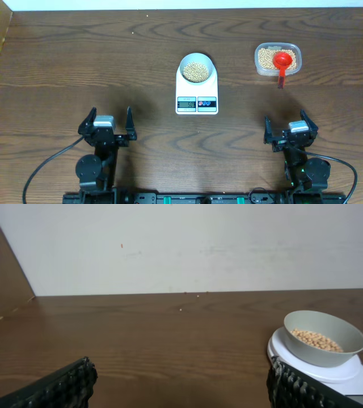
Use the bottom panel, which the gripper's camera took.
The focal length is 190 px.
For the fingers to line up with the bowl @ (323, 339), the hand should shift 272 mm to the right.
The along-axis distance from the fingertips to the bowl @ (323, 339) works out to 219 mm.
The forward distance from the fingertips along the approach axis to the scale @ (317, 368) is 156 mm.
